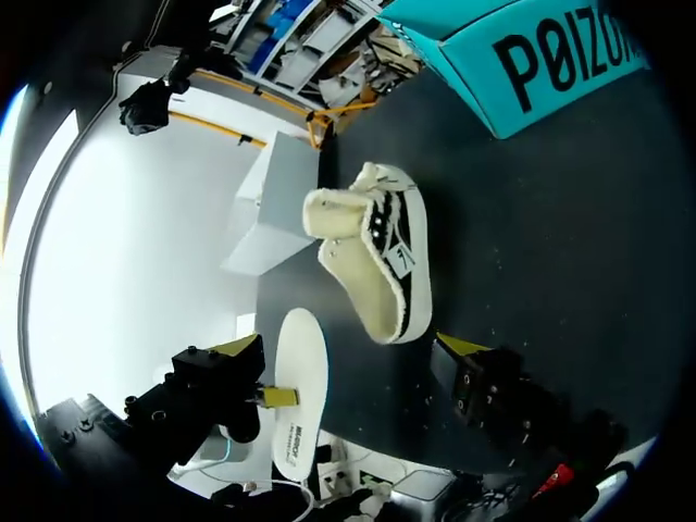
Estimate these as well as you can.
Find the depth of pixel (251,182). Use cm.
Its depth is about 71.0 centimetres.
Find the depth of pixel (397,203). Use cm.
Its depth is about 27.6 centimetres.
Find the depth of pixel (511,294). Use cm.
Its depth is about 19.1 centimetres.
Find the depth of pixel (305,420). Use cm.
Its depth is about 21.6 centimetres.
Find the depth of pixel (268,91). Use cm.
Its depth is about 168.2 centimetres.
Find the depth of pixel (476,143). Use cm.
Its depth is about 24.6 centimetres.
